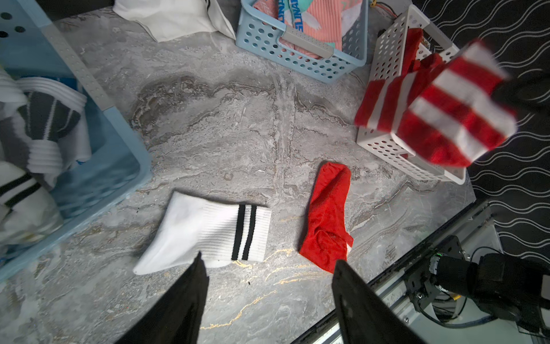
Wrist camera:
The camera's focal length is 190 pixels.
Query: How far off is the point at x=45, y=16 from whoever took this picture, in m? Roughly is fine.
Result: 0.16 m.
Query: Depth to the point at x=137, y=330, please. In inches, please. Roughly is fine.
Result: 2 in.
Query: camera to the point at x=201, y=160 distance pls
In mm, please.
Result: 274 mm.
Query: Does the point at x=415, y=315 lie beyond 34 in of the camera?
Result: Nope.
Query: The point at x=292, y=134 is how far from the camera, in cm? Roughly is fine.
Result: 34 cm.
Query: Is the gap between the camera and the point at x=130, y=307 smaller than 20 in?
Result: Yep.
